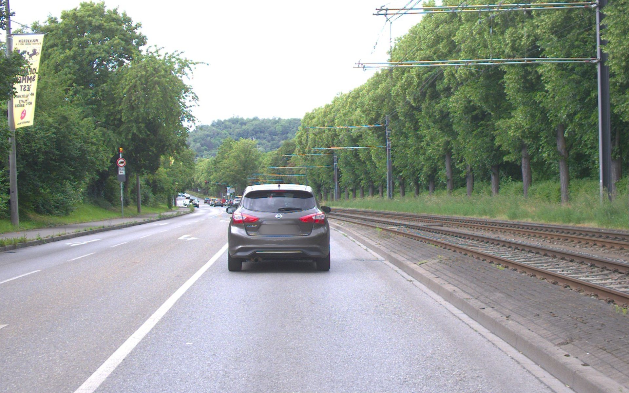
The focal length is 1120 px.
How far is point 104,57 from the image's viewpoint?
77.1 m

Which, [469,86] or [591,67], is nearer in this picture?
[591,67]

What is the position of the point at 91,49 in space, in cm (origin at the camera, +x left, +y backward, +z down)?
(1529, -7768, -985)

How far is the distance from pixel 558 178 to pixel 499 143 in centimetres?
538

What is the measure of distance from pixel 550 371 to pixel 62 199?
49339 mm

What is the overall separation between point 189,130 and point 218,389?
236 ft

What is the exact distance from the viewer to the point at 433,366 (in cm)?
928

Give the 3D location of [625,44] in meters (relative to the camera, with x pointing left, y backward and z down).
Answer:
(-10.40, -37.27, -4.90)

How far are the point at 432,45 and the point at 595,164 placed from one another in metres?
22.9

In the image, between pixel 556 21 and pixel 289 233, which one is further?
pixel 556 21

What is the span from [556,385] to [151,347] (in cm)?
367

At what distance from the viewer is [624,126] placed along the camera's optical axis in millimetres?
44193

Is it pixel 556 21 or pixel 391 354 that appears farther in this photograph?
pixel 556 21

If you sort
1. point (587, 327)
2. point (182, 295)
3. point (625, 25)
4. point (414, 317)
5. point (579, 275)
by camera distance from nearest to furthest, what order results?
point (587, 327), point (414, 317), point (182, 295), point (579, 275), point (625, 25)

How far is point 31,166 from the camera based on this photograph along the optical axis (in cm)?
4680

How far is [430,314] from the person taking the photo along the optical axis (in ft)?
42.2

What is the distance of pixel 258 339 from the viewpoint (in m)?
10.9

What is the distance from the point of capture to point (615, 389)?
24.4 feet

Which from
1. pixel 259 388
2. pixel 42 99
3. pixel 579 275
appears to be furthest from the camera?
pixel 42 99

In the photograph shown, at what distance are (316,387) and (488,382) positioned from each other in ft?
4.34

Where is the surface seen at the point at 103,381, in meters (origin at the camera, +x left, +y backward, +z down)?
(1.57, -8.43, 1.41)

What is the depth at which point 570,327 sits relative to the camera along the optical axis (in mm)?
10043

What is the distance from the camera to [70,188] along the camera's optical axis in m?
57.2
